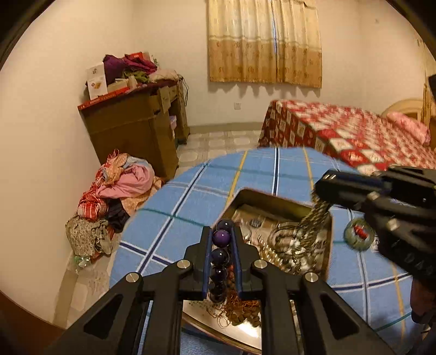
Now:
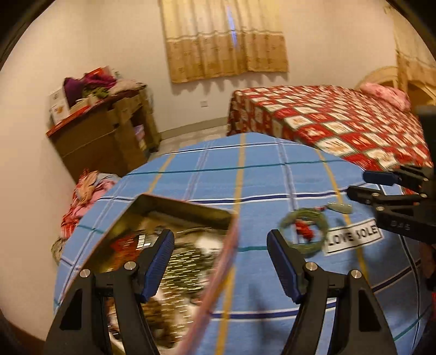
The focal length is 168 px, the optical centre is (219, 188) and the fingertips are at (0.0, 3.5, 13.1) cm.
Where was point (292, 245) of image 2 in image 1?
[354, 241]
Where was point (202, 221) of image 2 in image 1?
[292, 218]
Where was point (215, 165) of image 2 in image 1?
[289, 173]
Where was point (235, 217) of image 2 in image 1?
[331, 217]
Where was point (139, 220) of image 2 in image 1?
[233, 212]
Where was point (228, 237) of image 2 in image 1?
[330, 232]
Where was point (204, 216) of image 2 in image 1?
[296, 214]
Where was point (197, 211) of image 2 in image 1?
[293, 209]
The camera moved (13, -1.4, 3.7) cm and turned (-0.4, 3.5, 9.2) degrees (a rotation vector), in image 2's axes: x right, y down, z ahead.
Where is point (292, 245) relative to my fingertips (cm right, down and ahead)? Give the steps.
In image 1: (354, 241)
Lens distortion: too large to triangulate
Depth ≈ 16.7 cm
Right of the camera ≈ 8.0 cm
Down from the camera ≈ 6.3 cm
From the fingertips = (right, down, depth) - fingertips = (8.0, 6.3, 16.7) - (0.0, 3.5, 13.1) = (8.0, 2.8, 3.6) cm
Is that point where the fingertips would close? no
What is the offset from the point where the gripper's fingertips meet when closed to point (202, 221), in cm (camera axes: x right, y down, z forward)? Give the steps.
In image 1: (292, 218)
Lens distortion: too large to triangulate
Depth ≈ 20.5 cm
Right of the camera = (x - centre x) · depth / focal length = (202 - 219) · 20.5 / 168 = -2.1 cm
Down from the camera = (y - centre y) · depth / focal length = (221 - 188) · 20.5 / 168 = 4.0 cm
From the fingertips = (right, down, depth) - fingertips = (-2.1, 4.0, 20.5) - (0.0, 3.5, 13.1) = (-2.1, 0.5, 7.4) cm
Is that point where the fingertips would close? no
